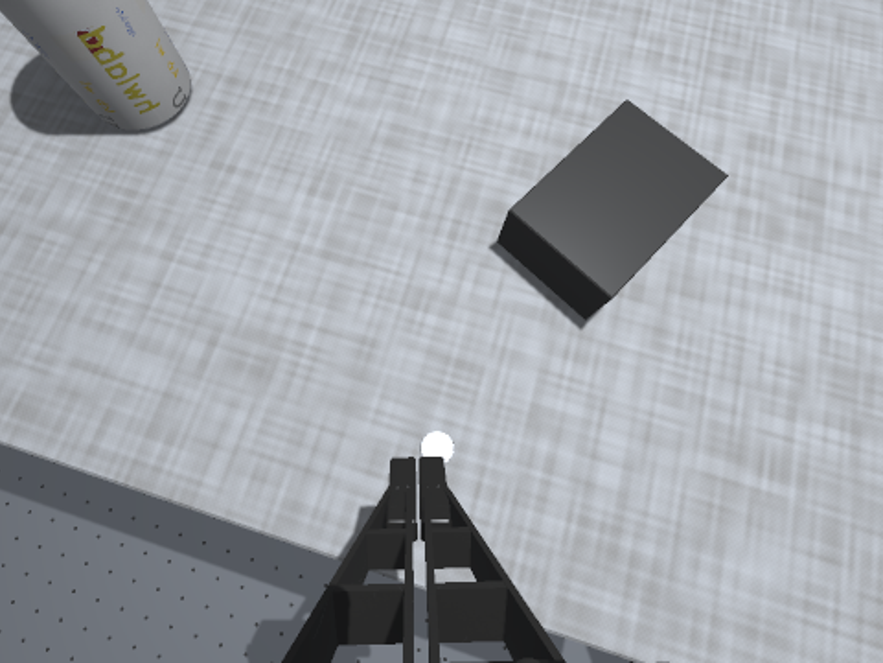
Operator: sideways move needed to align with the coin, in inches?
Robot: Right by 0.5 in
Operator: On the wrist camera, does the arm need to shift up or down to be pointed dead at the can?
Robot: Up
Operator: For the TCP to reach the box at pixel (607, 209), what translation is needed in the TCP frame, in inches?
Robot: Right by 4.1 in, up by 3.1 in and forward by 4.6 in
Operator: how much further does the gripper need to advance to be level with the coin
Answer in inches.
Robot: 3.2 in
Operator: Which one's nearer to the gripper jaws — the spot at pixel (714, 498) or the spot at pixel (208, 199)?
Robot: The spot at pixel (714, 498)
